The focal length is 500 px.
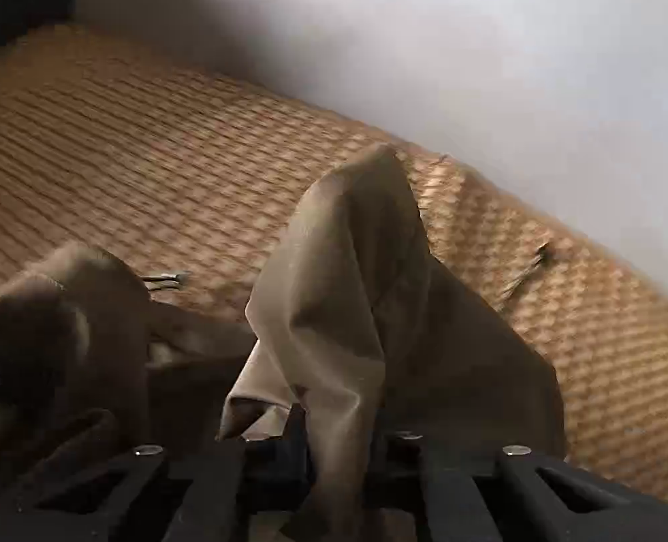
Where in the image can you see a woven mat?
(108, 177)

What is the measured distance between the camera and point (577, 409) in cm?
34.9

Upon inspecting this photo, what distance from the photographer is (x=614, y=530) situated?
0.057m

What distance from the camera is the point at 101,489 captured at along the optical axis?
7.5cm

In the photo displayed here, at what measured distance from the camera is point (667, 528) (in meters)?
0.055

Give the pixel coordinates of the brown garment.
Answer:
(348, 291)

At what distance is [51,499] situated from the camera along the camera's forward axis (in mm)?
67

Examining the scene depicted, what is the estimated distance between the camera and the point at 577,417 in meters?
0.345
